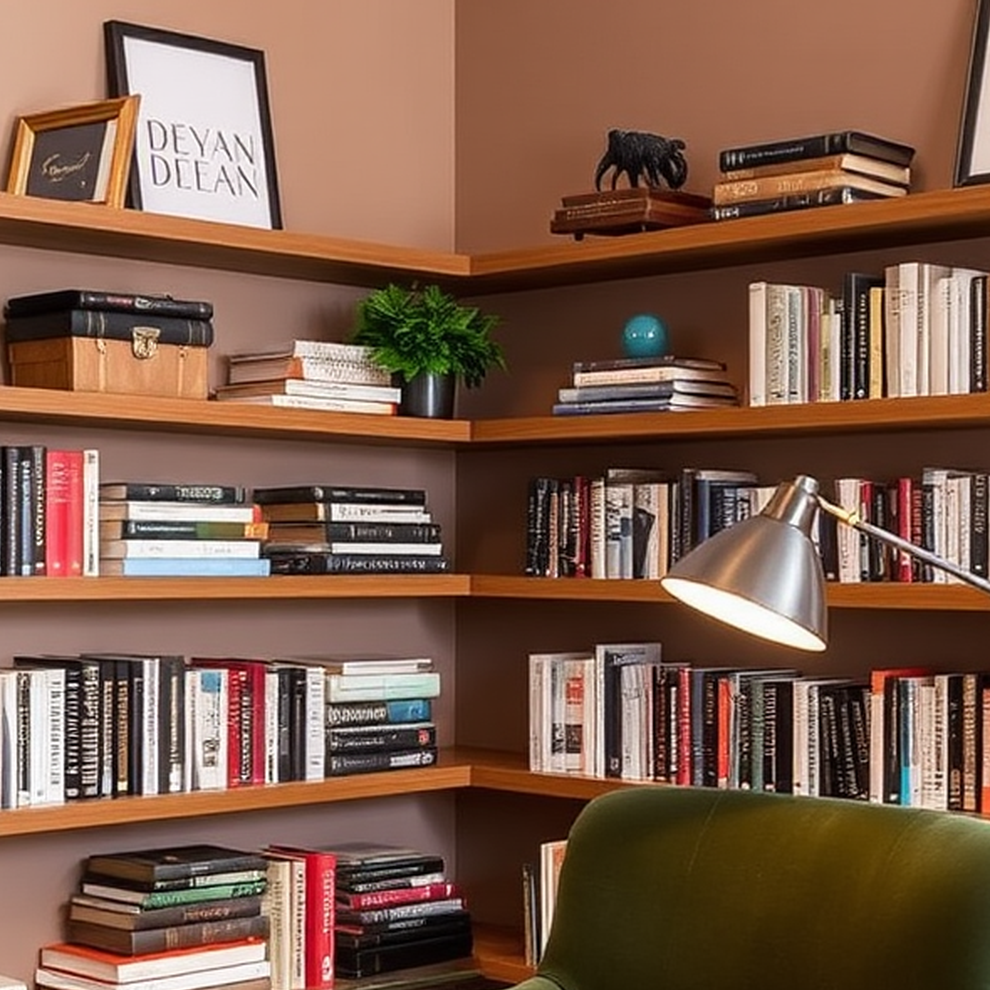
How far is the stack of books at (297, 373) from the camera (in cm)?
428.1
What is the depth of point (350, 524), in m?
4.32
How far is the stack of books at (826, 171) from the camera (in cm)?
390.2
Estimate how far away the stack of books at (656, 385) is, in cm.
421.5
